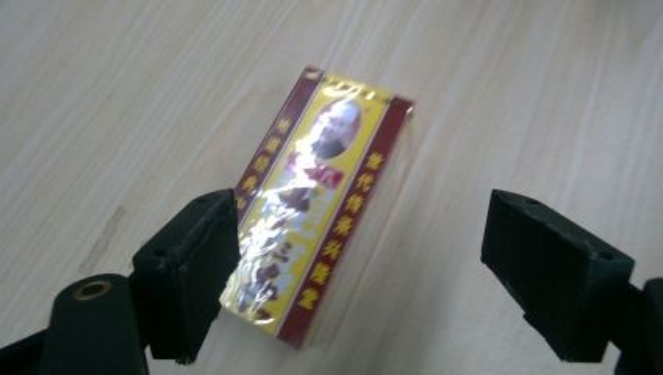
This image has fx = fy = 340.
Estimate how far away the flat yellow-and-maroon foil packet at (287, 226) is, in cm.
15.5
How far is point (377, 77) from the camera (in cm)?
19.6
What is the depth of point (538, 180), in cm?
16.5
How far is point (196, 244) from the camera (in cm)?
7.2
